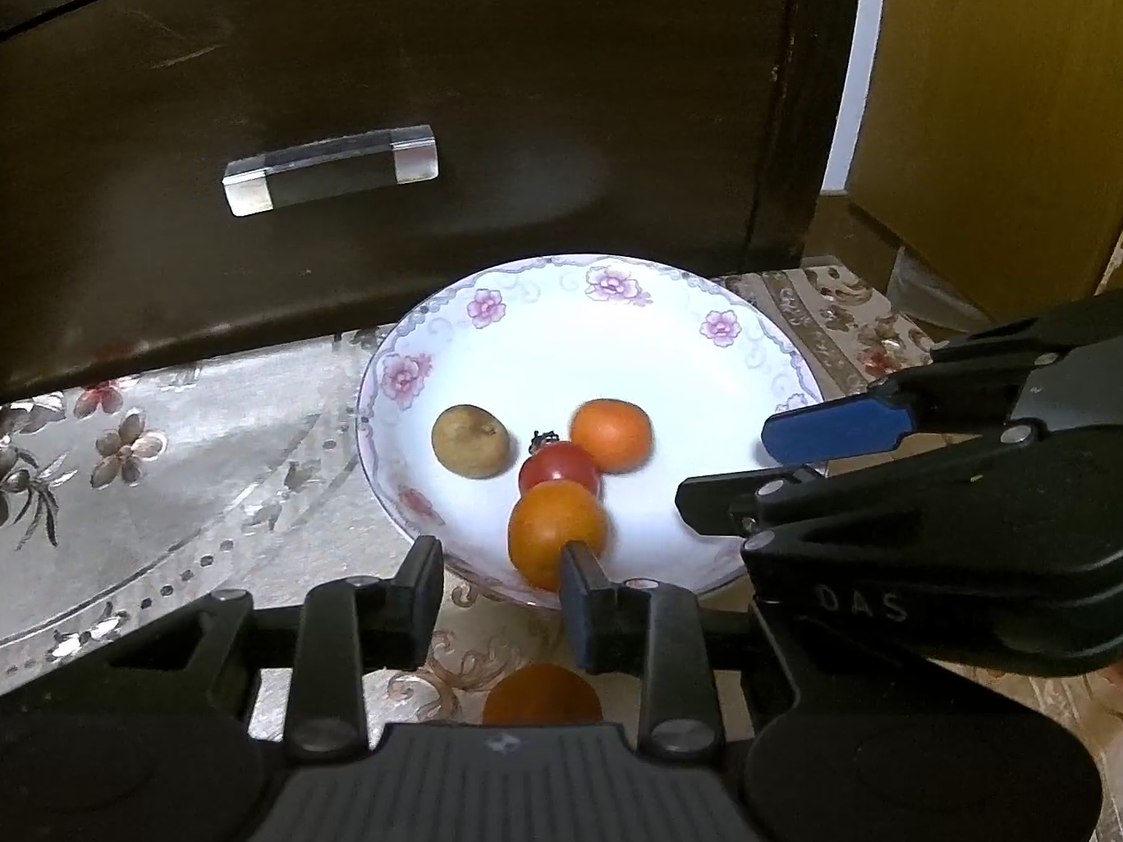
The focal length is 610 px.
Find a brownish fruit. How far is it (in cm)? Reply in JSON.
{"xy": [470, 441], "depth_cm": 21.9}
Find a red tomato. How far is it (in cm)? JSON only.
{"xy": [559, 468], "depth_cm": 20.2}
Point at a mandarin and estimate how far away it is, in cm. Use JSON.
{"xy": [610, 435], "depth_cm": 21.5}
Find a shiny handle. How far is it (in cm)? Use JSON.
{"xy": [331, 171], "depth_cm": 22.8}
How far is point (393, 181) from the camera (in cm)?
24.0
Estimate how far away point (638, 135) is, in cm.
26.7
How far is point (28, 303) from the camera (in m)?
0.236
